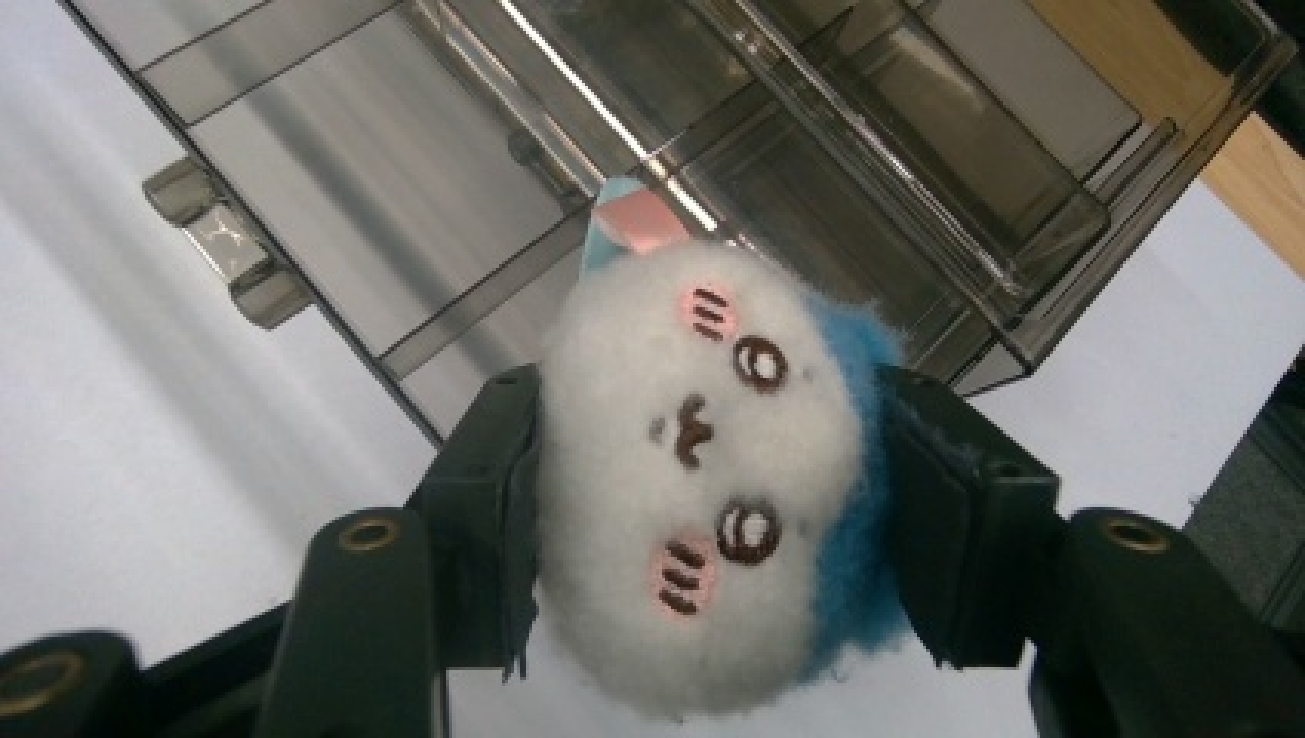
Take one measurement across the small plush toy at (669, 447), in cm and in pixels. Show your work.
Actual span ≈ 3.8 cm
Endpoints: (541, 452), (880, 441)
Span in pixels = sqrt((880 - 541)^2 + (452 - 441)^2) = 339 px
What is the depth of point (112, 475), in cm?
17.6
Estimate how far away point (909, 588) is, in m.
0.075
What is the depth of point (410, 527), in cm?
6.5
